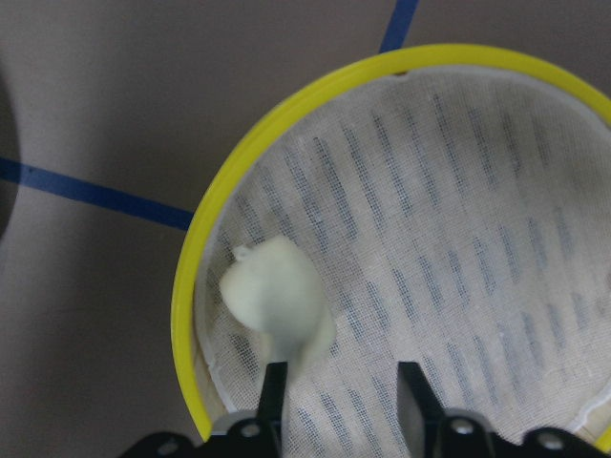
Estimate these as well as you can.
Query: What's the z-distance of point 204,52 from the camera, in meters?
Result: about 0.204 meters
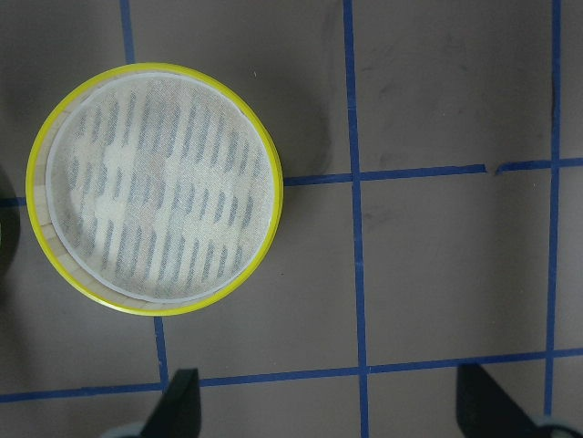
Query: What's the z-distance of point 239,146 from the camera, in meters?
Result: about 0.392 meters
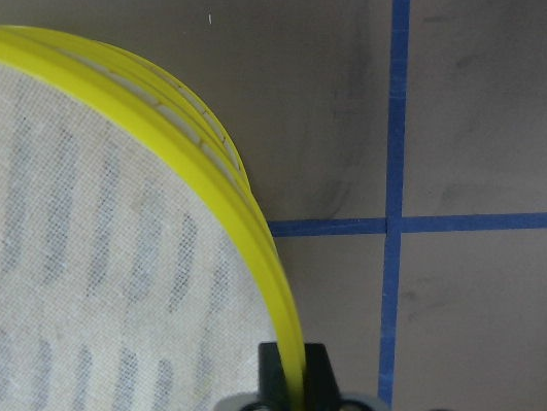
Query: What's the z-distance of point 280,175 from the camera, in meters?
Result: about 0.284 meters
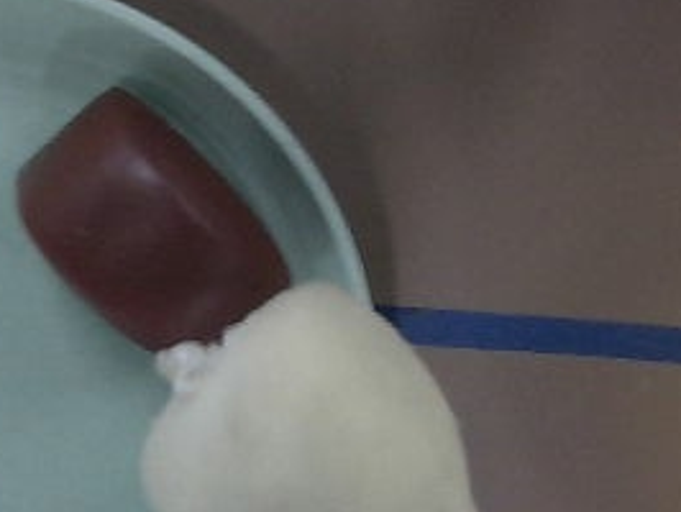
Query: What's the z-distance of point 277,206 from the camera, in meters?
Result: about 0.278 meters
